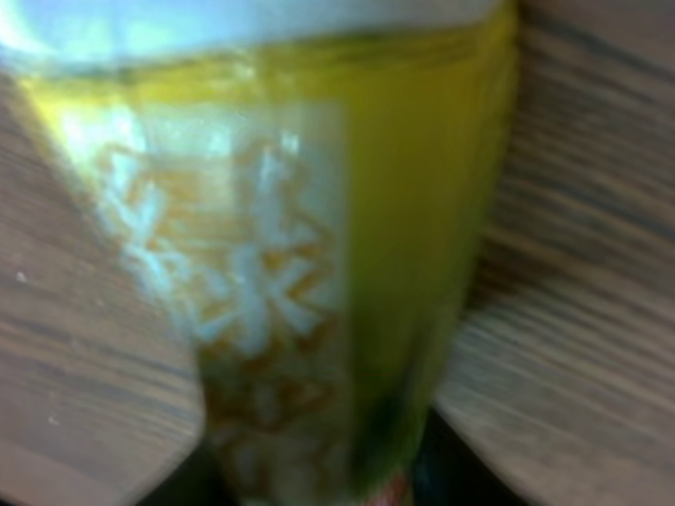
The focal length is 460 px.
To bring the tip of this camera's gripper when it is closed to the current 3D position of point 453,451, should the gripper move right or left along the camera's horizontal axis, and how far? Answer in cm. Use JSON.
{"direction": "right", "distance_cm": 1.8}

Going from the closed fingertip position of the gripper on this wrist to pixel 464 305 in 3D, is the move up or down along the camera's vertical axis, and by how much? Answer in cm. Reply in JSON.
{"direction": "up", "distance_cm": 2.3}

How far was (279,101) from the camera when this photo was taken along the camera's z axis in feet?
0.176

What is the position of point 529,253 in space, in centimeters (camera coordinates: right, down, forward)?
(3.8, 0.0, 9.0)

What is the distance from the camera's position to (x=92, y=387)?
6.41 inches

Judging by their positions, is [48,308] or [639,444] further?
[48,308]

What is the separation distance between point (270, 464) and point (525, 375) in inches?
2.66

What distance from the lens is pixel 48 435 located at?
19.6cm

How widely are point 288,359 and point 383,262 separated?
1.8cm

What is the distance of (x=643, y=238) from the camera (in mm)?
83

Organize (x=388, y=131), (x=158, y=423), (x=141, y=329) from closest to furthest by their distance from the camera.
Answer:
(x=388, y=131)
(x=141, y=329)
(x=158, y=423)

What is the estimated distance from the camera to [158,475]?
191 millimetres

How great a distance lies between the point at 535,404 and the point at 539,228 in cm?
5.1

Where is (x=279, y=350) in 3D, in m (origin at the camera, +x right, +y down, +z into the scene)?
(-0.008, 0.013, 0.062)

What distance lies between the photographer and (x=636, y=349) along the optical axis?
9.6 centimetres

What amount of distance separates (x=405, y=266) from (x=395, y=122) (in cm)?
1.9

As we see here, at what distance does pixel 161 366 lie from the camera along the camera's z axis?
144 mm

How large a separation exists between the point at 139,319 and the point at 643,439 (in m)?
0.137

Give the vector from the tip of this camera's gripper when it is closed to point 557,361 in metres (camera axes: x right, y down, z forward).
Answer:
(0.051, -0.010, 0.009)

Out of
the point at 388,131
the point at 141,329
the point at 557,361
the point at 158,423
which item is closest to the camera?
the point at 388,131

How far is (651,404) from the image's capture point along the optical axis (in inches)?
4.08

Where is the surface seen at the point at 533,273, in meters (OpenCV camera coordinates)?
(0.039, 0.004, 0.092)

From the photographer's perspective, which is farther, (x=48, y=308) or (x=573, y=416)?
(x=48, y=308)

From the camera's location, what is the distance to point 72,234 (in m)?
0.119

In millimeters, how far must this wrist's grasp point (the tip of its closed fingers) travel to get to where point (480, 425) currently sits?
49

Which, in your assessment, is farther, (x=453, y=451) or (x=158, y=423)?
(x=158, y=423)

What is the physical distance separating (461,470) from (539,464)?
7.9 centimetres
